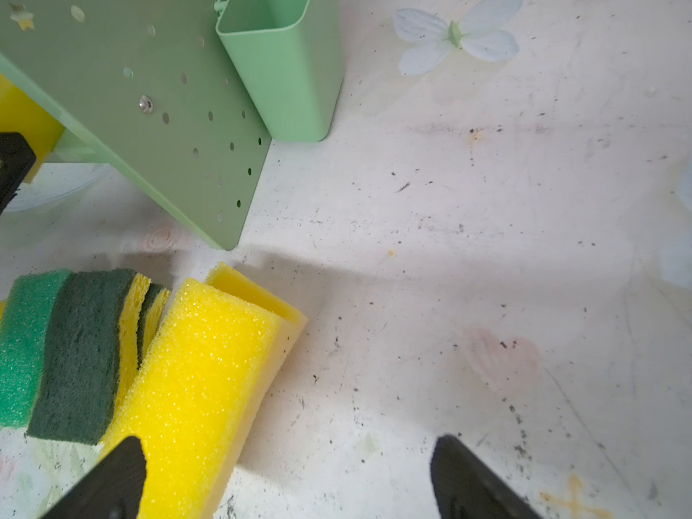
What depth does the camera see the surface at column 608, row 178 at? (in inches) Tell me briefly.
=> The range from the camera to the surface at column 608, row 178 is 9.4 inches.
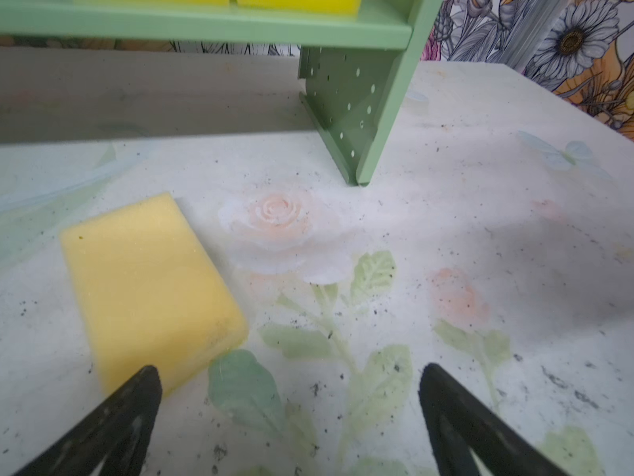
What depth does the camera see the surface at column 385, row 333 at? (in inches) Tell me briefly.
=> The range from the camera to the surface at column 385, row 333 is 7.2 inches.
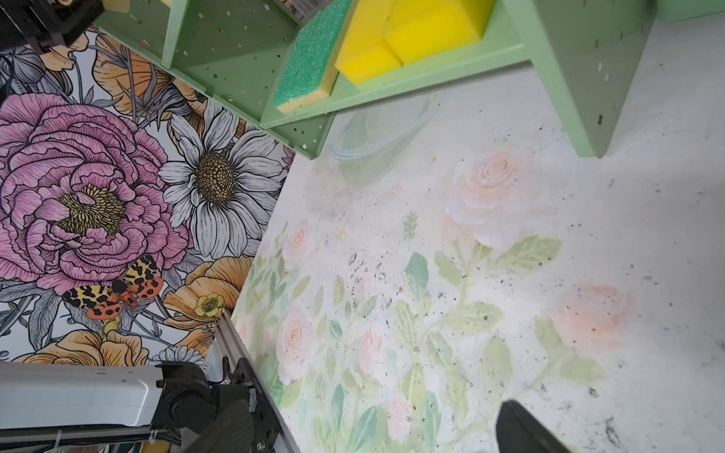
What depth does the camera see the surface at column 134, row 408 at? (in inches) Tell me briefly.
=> The range from the camera to the surface at column 134, row 408 is 13.8 inches.
